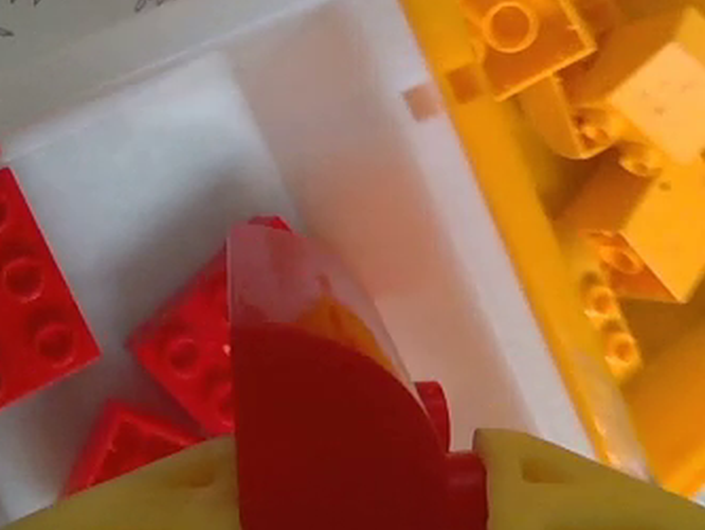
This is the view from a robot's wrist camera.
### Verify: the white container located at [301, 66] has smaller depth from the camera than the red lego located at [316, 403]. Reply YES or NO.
NO.

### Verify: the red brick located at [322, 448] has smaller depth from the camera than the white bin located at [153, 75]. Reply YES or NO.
YES.

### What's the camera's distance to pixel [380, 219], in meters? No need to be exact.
About 0.18 meters.

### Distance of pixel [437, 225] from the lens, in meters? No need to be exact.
About 0.16 meters.

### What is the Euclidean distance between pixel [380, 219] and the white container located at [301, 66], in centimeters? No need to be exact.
About 4 centimeters.

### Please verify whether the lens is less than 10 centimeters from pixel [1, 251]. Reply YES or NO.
NO.

